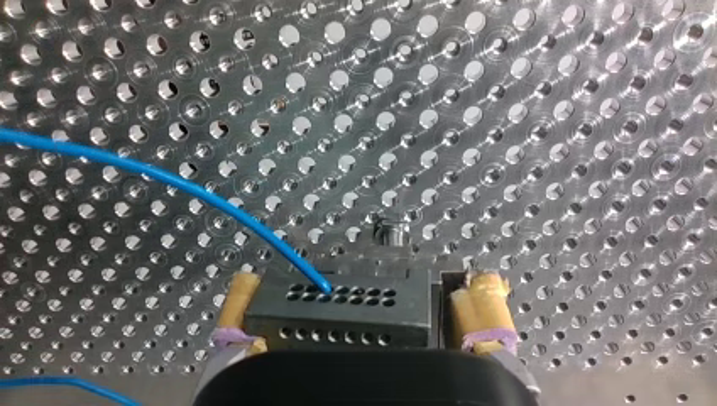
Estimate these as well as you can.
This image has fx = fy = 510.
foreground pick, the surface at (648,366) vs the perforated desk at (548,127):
perforated desk at (548,127)
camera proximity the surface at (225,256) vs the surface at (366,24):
surface at (366,24)
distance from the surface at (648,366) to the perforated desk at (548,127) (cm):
16.2
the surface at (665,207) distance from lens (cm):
25.3
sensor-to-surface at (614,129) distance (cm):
23.6
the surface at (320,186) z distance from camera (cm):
25.5
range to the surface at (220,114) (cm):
24.0
